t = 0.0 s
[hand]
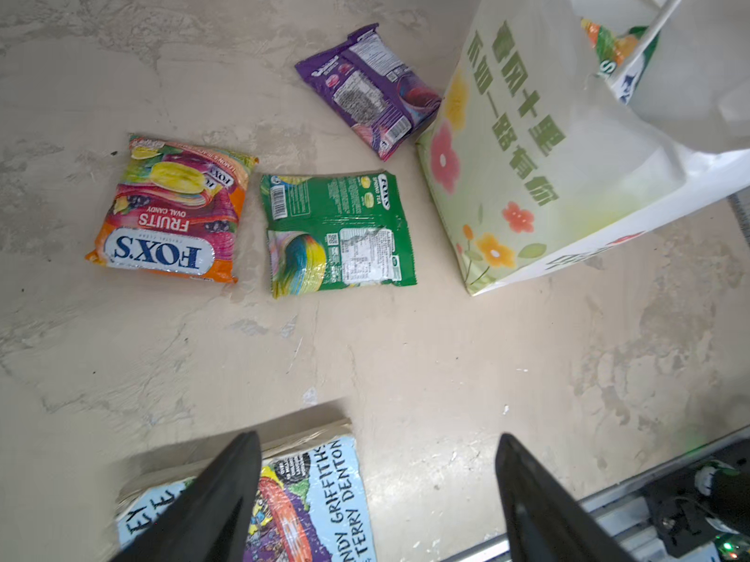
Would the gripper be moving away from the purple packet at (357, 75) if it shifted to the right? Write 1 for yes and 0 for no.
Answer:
1
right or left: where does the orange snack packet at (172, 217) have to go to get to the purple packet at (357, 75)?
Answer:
right
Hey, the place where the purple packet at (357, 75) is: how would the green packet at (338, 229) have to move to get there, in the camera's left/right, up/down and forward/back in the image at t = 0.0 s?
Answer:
right: 0.018 meters / up: 0.192 meters / forward: 0.058 meters
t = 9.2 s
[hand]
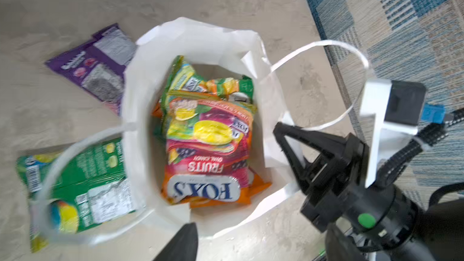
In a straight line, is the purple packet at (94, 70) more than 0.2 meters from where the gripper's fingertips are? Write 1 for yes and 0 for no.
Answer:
1
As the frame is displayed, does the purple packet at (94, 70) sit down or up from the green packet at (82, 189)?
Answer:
up
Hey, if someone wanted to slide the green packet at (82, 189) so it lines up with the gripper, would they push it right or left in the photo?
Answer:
right
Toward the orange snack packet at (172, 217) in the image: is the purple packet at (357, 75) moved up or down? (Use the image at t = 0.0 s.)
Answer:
down
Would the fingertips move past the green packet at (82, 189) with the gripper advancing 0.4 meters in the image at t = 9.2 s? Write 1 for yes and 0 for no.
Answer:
1
